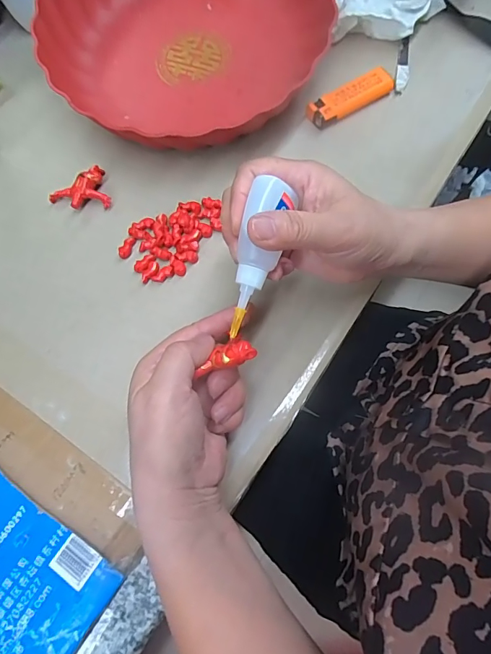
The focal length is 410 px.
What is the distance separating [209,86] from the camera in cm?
37.8

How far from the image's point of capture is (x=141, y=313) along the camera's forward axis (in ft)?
1.03

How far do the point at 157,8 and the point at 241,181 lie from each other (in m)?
0.30

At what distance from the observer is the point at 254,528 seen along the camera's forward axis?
442 millimetres

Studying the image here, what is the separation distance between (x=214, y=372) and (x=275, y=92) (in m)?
0.27

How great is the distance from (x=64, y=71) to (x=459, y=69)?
0.36 meters

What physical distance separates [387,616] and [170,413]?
141mm

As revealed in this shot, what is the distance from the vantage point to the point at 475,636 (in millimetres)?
162

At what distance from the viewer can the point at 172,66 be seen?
0.38 metres

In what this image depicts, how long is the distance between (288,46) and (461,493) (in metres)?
0.38

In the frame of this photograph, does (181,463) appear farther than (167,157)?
No

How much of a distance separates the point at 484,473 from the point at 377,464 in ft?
0.22

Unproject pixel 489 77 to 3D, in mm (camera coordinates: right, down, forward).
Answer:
(224, -229, 379)

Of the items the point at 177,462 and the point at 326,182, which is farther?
the point at 326,182

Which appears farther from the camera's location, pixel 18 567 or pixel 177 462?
pixel 18 567

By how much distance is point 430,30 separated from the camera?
1.278 ft

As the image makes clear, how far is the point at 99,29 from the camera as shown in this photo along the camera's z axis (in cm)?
39.6

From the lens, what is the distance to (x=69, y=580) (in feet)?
0.86

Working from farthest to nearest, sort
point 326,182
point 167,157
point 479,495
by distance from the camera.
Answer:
point 167,157
point 326,182
point 479,495

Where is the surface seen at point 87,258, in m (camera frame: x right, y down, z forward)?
(-0.127, -0.055, 0.330)

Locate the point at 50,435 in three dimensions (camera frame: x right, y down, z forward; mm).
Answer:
(-139, 77, 293)

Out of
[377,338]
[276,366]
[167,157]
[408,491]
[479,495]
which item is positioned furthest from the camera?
[377,338]

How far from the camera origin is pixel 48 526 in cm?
27.2
